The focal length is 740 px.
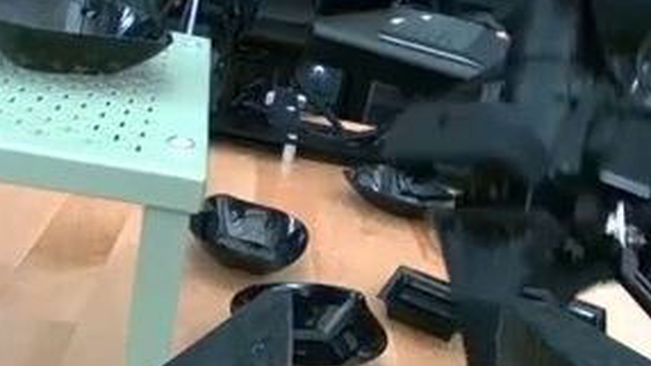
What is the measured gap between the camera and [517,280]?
0.331 m

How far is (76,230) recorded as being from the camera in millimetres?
499

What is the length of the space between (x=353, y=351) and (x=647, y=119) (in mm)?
191

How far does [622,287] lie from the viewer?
25.02 inches

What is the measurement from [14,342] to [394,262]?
0.299m

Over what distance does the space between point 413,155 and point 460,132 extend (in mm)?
24

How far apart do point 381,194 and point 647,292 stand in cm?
24.1

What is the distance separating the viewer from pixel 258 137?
2.509ft

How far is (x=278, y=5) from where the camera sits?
648mm

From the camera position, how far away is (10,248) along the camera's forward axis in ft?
1.490

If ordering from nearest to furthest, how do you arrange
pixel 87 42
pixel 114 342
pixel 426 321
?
pixel 87 42, pixel 114 342, pixel 426 321

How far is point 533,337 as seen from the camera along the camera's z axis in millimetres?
88

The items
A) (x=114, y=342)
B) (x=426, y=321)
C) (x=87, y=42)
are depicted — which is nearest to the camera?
(x=87, y=42)

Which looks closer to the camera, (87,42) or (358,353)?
(87,42)

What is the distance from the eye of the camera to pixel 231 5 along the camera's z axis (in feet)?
2.255

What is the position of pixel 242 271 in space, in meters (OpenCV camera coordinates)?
(-0.056, 0.060, 0.496)

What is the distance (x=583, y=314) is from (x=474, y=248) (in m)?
0.243

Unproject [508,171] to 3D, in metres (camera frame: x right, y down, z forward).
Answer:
(0.075, -0.005, 0.305)

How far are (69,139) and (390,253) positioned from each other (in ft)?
1.260

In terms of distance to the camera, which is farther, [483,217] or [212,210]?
[212,210]

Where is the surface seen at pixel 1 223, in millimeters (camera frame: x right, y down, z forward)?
(-214, 27, 480)

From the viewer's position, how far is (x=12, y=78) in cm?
29.1

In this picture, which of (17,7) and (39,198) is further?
(39,198)
